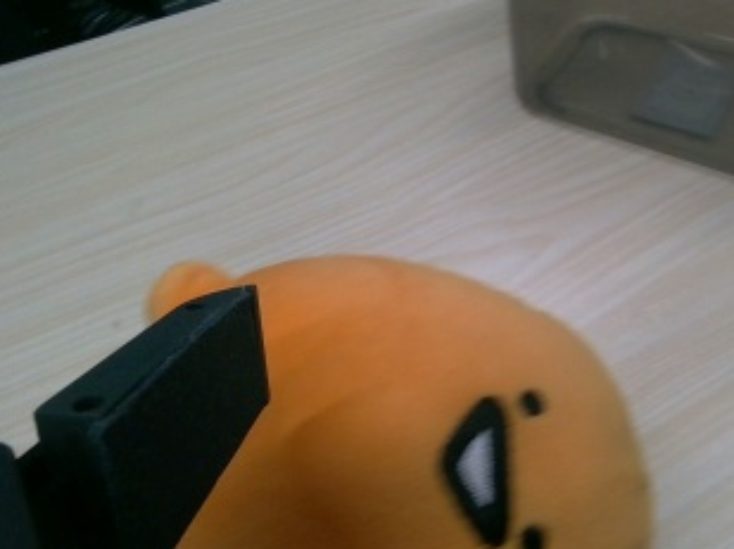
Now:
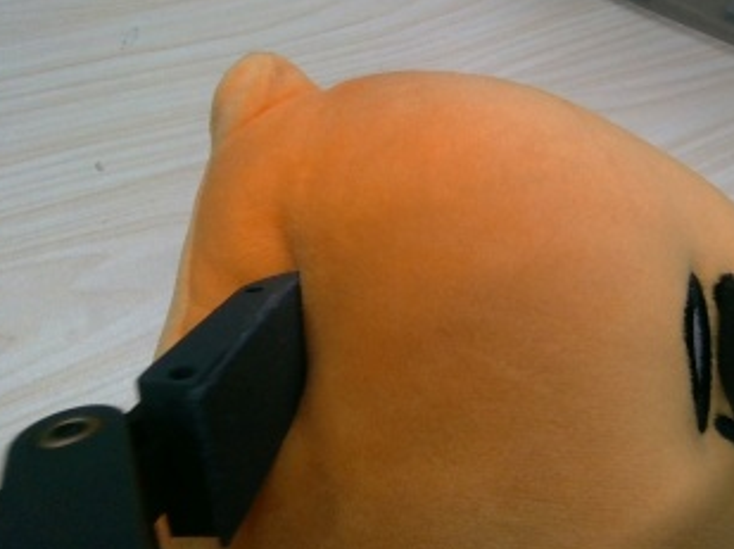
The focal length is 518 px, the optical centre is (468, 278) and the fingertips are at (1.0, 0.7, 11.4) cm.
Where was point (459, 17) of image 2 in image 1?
[403, 150]
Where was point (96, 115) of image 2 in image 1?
[111, 279]
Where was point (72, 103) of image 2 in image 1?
[93, 271]
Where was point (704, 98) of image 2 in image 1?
[614, 196]
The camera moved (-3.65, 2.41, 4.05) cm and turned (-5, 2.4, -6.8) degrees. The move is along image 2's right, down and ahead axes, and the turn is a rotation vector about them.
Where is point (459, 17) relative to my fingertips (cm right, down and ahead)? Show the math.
Same point in image 1: (403, 150)
Lens distortion: small
With the camera's turn undone = (403, 150) rotated by (5, -2.4, 6.8) degrees = (398, 92)
Shift in y = 92 - 17 = 75 px
Pixels from centre = 92 - 278 = -186 px
Depth = (focal length * move down - pixels from centre * move ahead) / shift = (518 * 2.41 - (-186) * 4.05) / 75 = (1248.38 - (-753.3)) / 75 = 2001.68 / 75 = 26.7 cm
Right of the camera = (x - centre x) * depth / focal length = (459 - 468) * 26.7 / 518 = -0.5 cm
Down from the camera = (y - centre y) * depth / focal length = (17 - 278) * 26.7 / 518 = -13.5 cm
Offset = (right, down, depth) - fingertips = (-0.5, -13.5, 26.7) - (1.0, 0.7, 11.4) = (-1.5, -14.2, 15.3) cm
Would the fingertips close on that exact spot? no
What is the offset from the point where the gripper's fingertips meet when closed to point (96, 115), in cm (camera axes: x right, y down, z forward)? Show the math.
Same point in image 1: (111, 279)
Lens distortion: small
With the camera's turn undone = (111, 279) rotated by (5, -2.4, 6.8) degrees = (80, 188)
Shift in y = 188 - 115 = 73 px
Pixels from centre = 188 - 278 = -90 px
Depth = (focal length * move down - pixels from centre * move ahead) / shift = (518 * 2.41 - (-90) * 4.05) / 73 = (1248.38 - (-364.5)) / 73 = 1612.88 / 73 = 22.1 cm
Right of the camera: about -16.1 cm
Down from the camera: about -7.1 cm
Offset = (right, down, depth) - fingertips = (-16.1, -7.1, 22.1) - (1.0, 0.7, 11.4) = (-17.1, -7.8, 10.7) cm
Would the fingertips close on that exact spot? no
